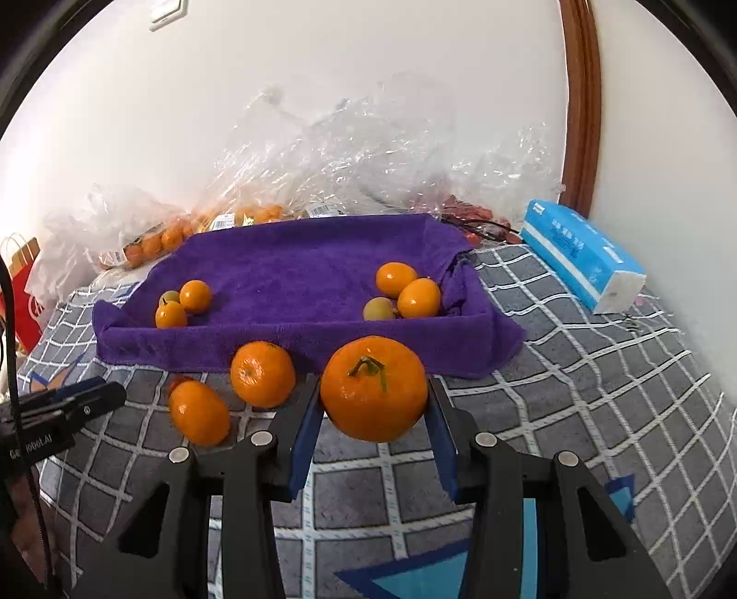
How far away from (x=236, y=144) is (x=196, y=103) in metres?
0.162

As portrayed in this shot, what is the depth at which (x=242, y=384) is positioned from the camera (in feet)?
0.493

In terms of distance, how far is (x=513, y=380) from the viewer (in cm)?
17.3

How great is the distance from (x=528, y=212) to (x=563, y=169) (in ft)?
0.989

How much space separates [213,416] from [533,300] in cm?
27.6

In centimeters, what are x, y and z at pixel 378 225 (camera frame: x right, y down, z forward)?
(0.5, -10.7, 33.2)

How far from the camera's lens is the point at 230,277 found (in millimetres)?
291

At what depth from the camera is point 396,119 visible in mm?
259

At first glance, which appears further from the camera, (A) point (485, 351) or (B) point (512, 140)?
(B) point (512, 140)

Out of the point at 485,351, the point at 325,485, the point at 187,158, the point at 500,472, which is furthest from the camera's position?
the point at 187,158

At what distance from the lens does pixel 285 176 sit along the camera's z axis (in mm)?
375

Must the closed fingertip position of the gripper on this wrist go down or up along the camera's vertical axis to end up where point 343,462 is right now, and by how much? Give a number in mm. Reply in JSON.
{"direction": "down", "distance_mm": 44}

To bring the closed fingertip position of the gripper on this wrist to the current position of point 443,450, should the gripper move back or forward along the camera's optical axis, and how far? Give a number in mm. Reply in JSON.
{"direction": "back", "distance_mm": 50}

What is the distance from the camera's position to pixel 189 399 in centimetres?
13.0

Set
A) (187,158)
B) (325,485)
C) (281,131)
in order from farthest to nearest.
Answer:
(187,158) → (281,131) → (325,485)

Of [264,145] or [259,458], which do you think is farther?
[264,145]

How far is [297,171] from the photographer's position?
0.371 m

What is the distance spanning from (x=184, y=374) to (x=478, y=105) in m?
0.566

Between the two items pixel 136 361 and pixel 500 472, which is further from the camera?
pixel 136 361

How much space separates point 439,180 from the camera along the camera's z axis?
0.314 meters

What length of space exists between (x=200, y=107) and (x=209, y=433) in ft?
1.725

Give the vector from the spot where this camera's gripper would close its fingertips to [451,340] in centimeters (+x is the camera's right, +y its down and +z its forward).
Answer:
(4.9, -2.0, 4.8)

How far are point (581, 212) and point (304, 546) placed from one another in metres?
0.668

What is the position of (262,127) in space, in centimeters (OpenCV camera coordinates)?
(-16.2, -26.9, 32.3)

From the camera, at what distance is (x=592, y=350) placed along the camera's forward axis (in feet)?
0.579

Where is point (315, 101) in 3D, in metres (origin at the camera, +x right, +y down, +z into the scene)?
(-0.097, -0.350, 0.363)

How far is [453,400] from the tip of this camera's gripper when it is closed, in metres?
0.060
